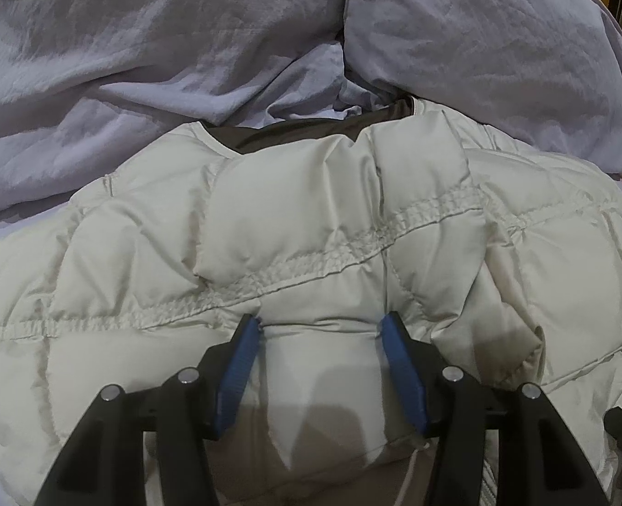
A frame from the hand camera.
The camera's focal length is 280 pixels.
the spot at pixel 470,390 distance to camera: 6.2 cm
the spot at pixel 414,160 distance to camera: 10.0 cm
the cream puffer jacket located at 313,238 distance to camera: 10.9 cm
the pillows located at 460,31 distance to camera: 16.5 cm
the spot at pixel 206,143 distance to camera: 19.1 cm
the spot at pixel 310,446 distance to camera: 8.6 cm
